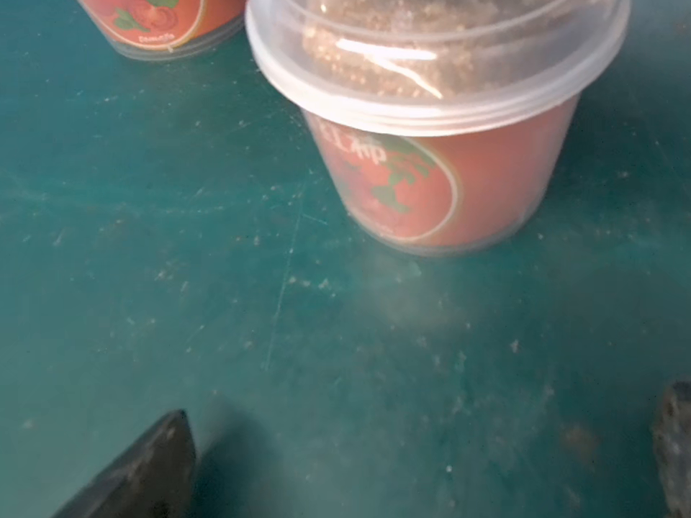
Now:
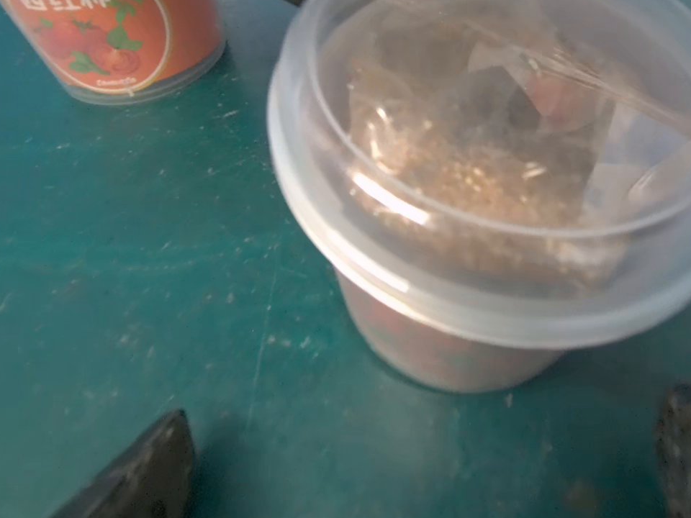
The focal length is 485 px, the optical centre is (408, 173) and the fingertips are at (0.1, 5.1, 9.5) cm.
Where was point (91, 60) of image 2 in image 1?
[133, 17]
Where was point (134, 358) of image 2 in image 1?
[169, 291]
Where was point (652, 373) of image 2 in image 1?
[661, 327]
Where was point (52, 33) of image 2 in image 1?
out of view
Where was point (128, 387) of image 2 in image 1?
[164, 316]
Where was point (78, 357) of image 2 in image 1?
[122, 288]
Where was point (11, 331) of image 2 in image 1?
[65, 263]
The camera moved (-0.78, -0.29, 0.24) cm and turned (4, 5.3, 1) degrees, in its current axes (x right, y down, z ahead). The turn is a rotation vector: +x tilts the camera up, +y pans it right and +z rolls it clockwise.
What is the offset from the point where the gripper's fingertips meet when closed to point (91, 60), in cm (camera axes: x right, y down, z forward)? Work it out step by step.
In image 1: (133, 17)
Lens distortion: small
Without the rotation = (133, 17) rotated by (-4, -5.3, -1) degrees = (74, 51)
Disparity in x = 74 - 91 = -17 px
Pixels from centre = 74 - 408 = -334 px
Depth = (focal length · move right - pixels from centre · move ahead) / disparity = (485 · (-0.78) - (-334) · 0.24) / (-17) = (-378.3 - (-80.16)) / (-17) = -298.14 / (-17) = 17.5 cm
Right of the camera ≈ -11.5 cm
Down from the camera ≈ -3.8 cm
Offset = (right, down, depth) - fingertips = (-11.5, -3.8, 17.5) - (0.1, 5.1, 9.5) = (-11.6, -8.9, 8.0) cm
Is that point where the fingertips would close? no
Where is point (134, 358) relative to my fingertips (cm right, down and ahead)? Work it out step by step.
In image 1: (169, 291)
Lens distortion: small
Without the rotation = (169, 291) rotated by (-4, -5.3, -1) degrees = (107, 340)
Disparity in x = 107 - 134 = -27 px
Pixels from centre = 107 - 408 = -301 px
Depth = (focal length · move right - pixels from centre · move ahead) / disparity = (485 · (-0.78) - (-301) · 0.24) / (-27) = (-378.3 - (-72.24)) / (-27) = -306.06 / (-27) = 11.3 cm
Right of the camera ≈ -6.4 cm
Down from the camera ≈ 4.0 cm
Offset = (right, down, depth) - fingertips = (-6.4, 4.0, 11.3) - (0.1, 5.1, 9.5) = (-6.5, -1.1, 1.8) cm
Is that point where the fingertips would close? no
